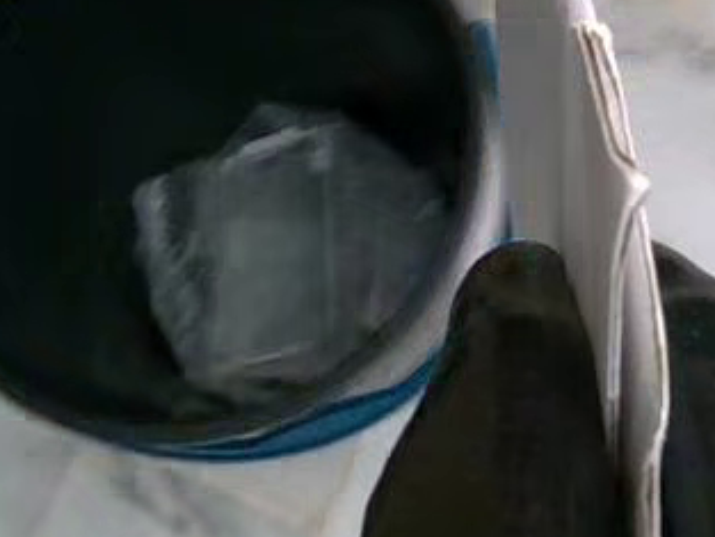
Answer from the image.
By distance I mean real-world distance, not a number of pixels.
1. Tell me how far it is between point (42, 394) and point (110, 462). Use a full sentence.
The vector from point (42, 394) to point (110, 462) has a length of 27.0cm.
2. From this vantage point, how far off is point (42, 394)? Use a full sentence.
In this image, the depth of point (42, 394) is roughly 46.3cm.
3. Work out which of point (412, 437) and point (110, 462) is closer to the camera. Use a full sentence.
Of point (110, 462) and point (412, 437), the one nearer the lens is point (412, 437).
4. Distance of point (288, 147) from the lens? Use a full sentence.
In this image, the depth of point (288, 147) is roughly 70.9cm.
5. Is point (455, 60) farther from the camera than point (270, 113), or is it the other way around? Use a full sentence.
Of point (455, 60) and point (270, 113), the one with the larger depth is point (270, 113).
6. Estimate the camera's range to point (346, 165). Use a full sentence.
The depth of point (346, 165) is 69.4cm.
